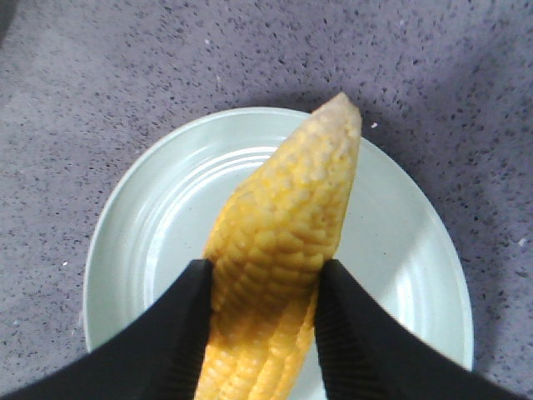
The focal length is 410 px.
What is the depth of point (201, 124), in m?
0.21
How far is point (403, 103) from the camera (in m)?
0.20
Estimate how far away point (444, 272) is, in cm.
16.9
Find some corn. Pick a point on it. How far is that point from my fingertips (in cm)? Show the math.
Where the fingertips would meet: at (266, 290), depth ≈ 12.0 cm
Corn: at (276, 231), depth ≈ 10.2 cm
Forward = object depth - fingertip depth = 10.2 - 12.0 = -1.8 cm
Right of the fingertips ≈ 0.3 cm
Down from the fingertips ≈ -1.9 cm
Distance = sqrt(forward^2 + right^2 + down^2) = sqrt((-1.8)^2 + 0.3^2 + (-1.9)^2) = 2.6 cm
